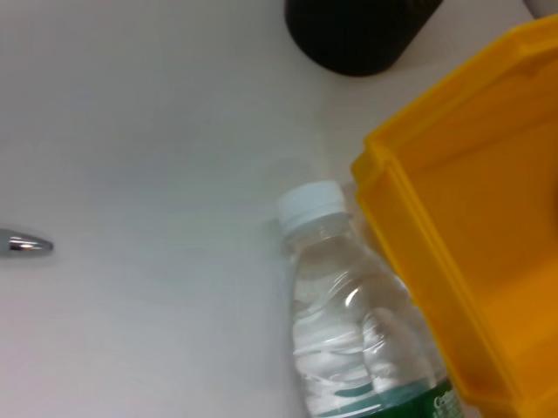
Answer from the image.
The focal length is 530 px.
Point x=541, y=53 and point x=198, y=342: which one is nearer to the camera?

point x=541, y=53

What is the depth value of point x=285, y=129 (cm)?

29.1

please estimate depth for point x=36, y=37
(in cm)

27.1

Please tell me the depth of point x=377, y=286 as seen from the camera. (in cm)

23.1

